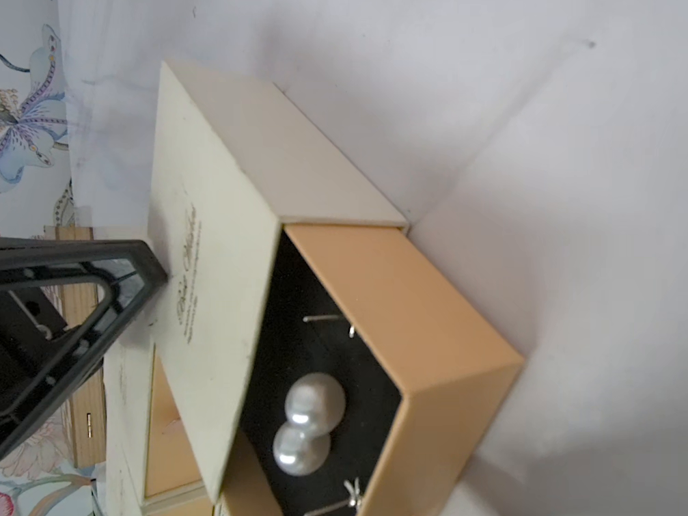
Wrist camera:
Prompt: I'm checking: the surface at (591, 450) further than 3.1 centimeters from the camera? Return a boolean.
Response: True

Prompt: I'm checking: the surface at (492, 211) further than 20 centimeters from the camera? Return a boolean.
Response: False

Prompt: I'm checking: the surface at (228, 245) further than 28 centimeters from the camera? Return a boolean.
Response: False

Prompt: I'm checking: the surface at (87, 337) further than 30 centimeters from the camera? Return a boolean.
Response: False

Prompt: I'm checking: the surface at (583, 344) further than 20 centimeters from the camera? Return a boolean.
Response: False

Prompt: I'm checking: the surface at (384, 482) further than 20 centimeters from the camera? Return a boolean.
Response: False

